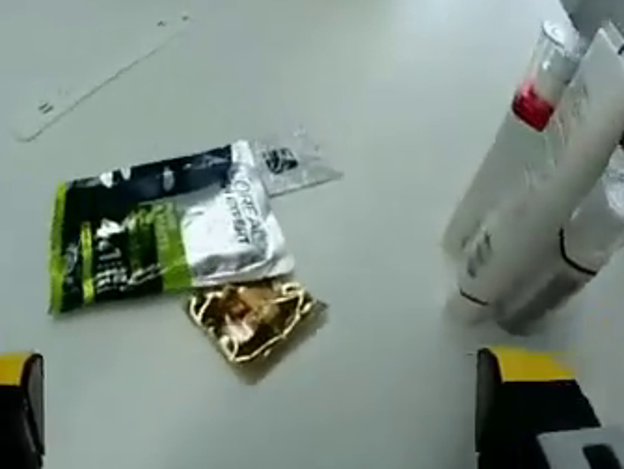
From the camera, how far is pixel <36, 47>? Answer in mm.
Roughly 389 millimeters from the viewpoint.
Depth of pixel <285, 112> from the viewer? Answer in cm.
It's about 34.5 centimeters away.
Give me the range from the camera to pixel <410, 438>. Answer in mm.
About 199 millimeters.
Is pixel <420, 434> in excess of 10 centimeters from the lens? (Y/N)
Y
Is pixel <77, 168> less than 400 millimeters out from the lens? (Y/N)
Y
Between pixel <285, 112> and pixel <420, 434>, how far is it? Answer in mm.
282 millimeters
